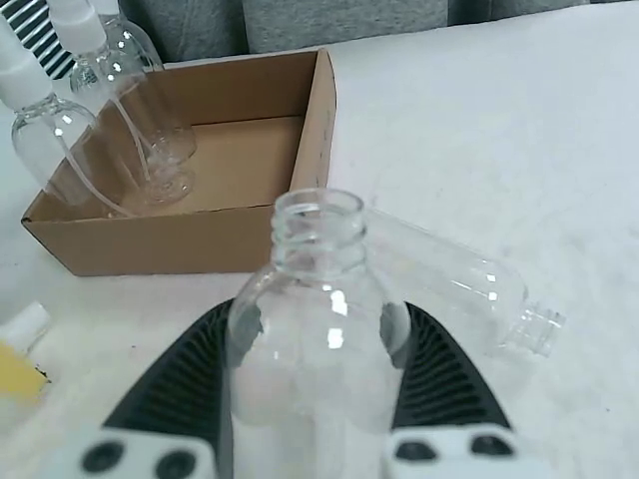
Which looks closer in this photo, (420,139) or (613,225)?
(613,225)

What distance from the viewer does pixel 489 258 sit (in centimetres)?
23.3

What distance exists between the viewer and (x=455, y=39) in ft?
1.286

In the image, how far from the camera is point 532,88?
12.91 inches

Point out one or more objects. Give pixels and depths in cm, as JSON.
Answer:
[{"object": "cardboard box", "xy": [251, 159], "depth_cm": 32.2}]

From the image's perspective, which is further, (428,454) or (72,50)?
(72,50)

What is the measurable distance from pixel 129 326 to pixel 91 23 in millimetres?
157

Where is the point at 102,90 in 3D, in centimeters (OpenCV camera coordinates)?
(-12.4, -8.2, 24.8)

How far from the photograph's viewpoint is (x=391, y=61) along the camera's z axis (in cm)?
38.4

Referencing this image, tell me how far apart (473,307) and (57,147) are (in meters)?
0.221

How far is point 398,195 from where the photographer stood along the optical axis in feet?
0.904

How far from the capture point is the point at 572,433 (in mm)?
175

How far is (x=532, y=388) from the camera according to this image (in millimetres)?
189

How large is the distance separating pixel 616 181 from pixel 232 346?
245mm

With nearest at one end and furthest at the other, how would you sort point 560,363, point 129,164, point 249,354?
1. point 249,354
2. point 560,363
3. point 129,164

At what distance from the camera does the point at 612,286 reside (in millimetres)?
213

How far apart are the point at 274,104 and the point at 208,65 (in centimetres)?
5.2

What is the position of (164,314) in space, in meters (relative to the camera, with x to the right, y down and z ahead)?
(-0.088, 0.040, 0.243)
